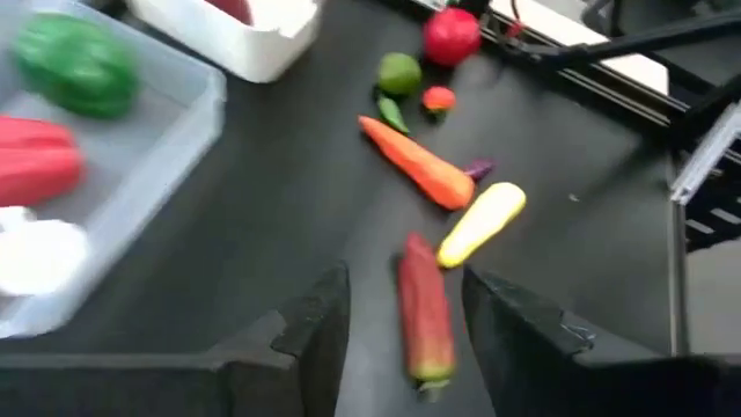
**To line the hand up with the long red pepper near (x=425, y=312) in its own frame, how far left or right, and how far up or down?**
Right 1.3 inches; down 5.3 inches

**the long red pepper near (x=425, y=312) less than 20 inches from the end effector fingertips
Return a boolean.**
True

